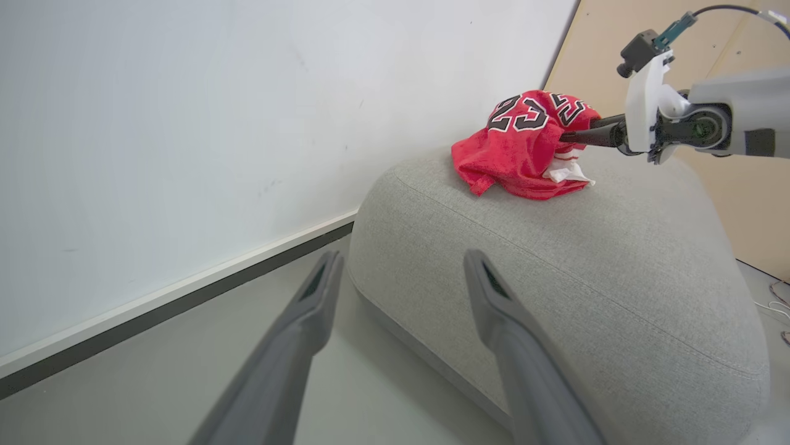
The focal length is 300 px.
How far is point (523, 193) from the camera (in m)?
0.41
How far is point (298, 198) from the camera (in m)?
0.64
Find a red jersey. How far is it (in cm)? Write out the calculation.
Position in the image: (524, 143)
Endpoints: (464, 139), (583, 148)
Size in pixels = √((583 - 464)² + (148 - 139)²) = 119 px
Real size ≈ 16.2 cm
Depth = focal length · real size / size in pixels = 300 · 16.2 / 119 = 40.8 cm
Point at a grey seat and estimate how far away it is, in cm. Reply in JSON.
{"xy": [586, 260], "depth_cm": 34.8}
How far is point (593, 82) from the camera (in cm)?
134.0
